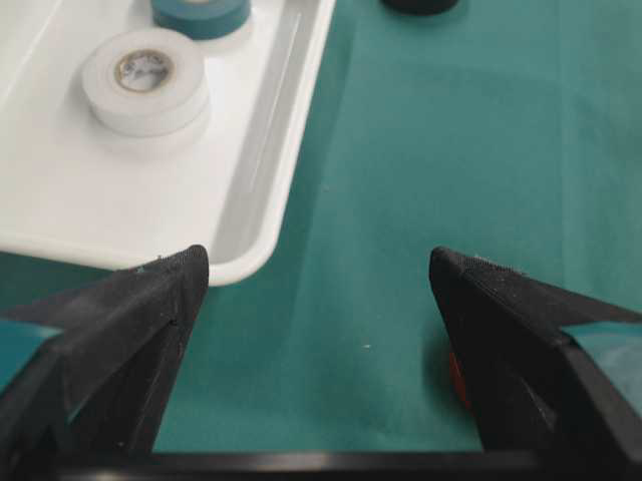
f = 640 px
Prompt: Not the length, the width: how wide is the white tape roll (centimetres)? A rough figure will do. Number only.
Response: 7

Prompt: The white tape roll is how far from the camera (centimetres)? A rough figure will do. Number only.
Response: 41

